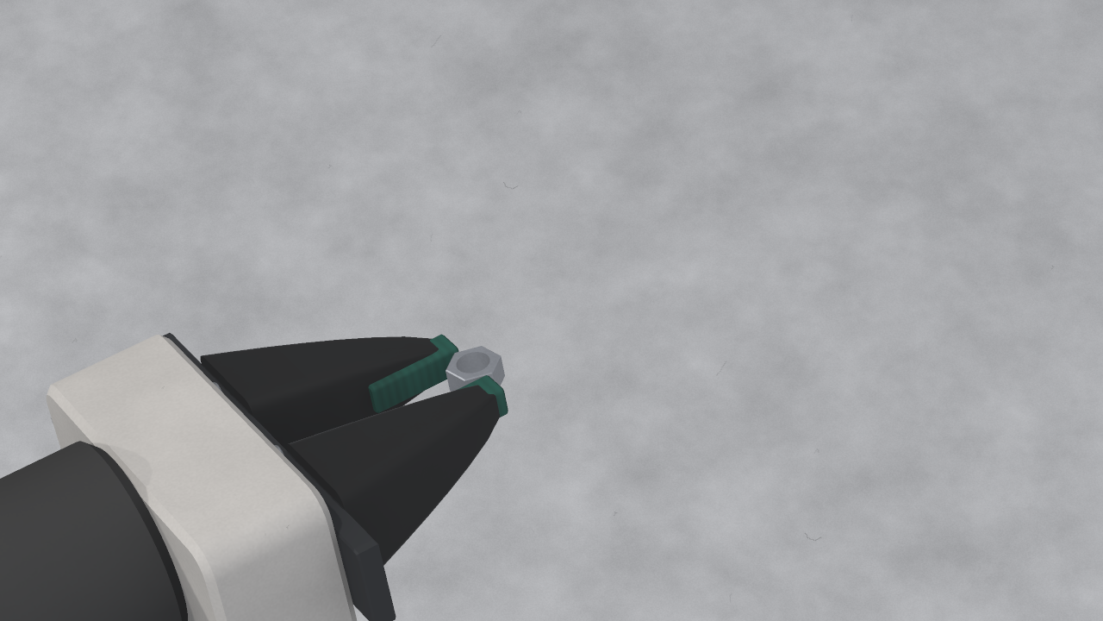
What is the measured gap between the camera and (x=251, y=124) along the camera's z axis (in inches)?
89.39

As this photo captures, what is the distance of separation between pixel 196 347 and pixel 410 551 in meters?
0.20

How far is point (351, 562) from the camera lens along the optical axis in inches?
33.59

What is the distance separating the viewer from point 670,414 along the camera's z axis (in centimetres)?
211.9

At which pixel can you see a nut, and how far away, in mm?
(474, 367), 921 mm

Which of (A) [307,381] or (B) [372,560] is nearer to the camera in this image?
(B) [372,560]

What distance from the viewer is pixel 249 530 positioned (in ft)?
2.76

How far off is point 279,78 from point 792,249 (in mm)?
357

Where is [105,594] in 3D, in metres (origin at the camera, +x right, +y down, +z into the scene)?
(-0.107, 0.068, 0.850)

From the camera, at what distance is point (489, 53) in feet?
7.55

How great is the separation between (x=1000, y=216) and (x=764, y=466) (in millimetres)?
241

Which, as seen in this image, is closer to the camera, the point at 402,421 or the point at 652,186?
the point at 402,421

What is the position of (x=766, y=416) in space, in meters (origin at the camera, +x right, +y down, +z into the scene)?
(0.128, 0.063, 2.116)

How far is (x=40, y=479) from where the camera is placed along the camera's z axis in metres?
0.86

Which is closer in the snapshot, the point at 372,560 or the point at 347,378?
the point at 372,560

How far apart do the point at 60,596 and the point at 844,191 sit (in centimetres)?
141.5

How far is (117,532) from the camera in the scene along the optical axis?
853mm

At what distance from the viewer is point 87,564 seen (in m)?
0.85
